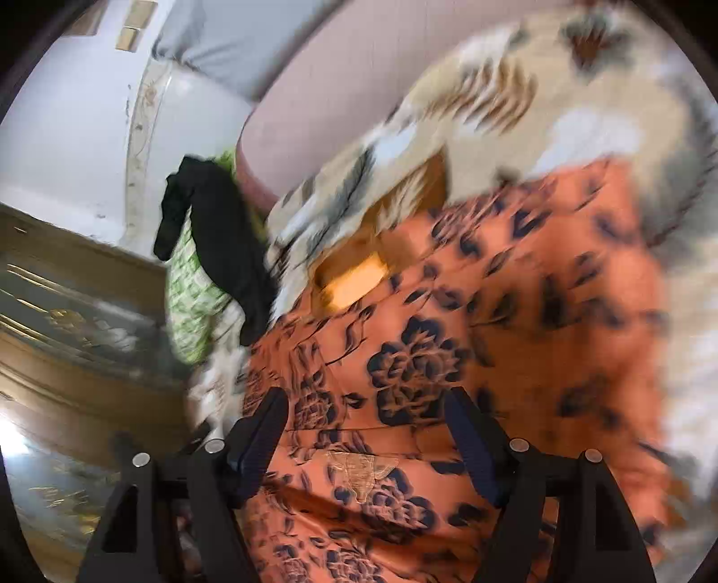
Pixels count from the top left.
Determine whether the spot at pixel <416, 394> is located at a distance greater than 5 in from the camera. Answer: Yes
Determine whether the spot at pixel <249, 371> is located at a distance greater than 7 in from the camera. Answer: Yes
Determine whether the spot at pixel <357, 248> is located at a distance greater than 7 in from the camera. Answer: Yes
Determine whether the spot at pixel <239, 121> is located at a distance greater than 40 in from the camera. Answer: No
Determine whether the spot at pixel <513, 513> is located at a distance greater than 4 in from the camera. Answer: No
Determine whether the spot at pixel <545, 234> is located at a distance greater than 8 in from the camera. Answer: No
